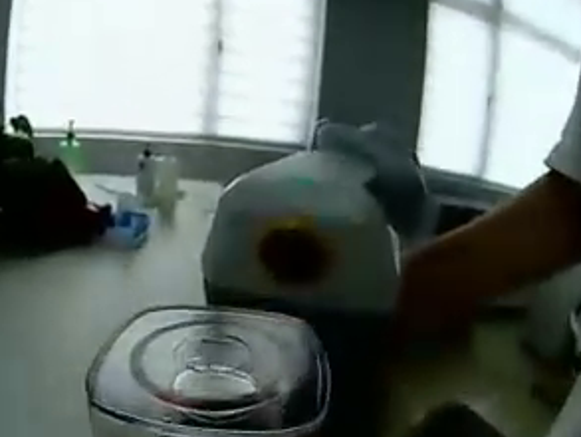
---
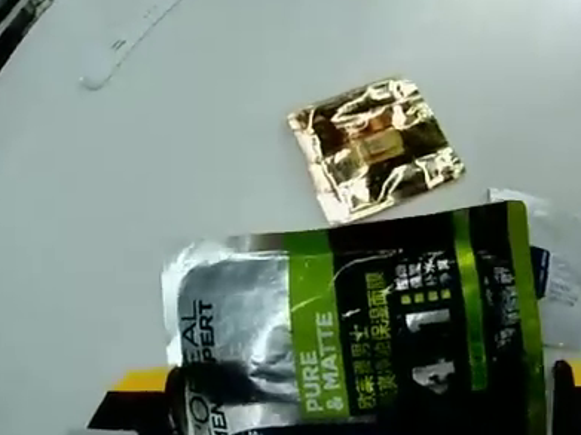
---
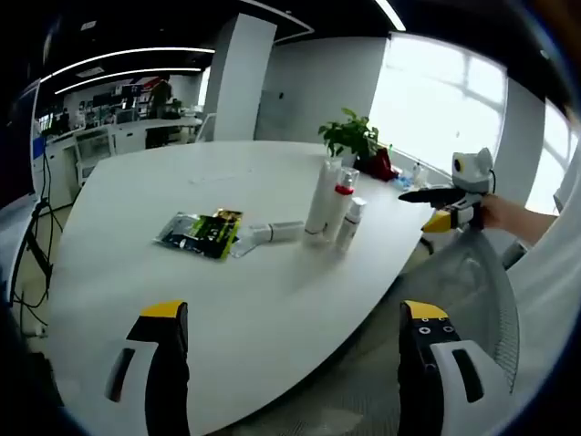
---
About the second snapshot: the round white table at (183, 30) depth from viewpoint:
20 centimeters
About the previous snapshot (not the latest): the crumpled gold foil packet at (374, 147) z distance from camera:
13 centimeters
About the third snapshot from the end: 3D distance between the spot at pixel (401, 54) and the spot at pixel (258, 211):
254 centimeters
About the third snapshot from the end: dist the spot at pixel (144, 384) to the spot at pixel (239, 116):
235 centimeters
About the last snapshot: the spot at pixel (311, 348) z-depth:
22 centimeters
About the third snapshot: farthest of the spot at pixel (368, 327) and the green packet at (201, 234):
the green packet at (201, 234)
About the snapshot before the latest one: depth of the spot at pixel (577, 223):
10 centimeters
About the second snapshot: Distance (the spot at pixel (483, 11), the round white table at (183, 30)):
21 centimeters
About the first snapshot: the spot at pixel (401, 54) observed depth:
237 centimeters
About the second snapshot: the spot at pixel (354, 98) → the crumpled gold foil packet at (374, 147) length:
3 centimeters
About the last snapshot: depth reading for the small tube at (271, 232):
39 centimeters
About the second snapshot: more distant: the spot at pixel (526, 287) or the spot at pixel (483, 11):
the spot at pixel (483, 11)
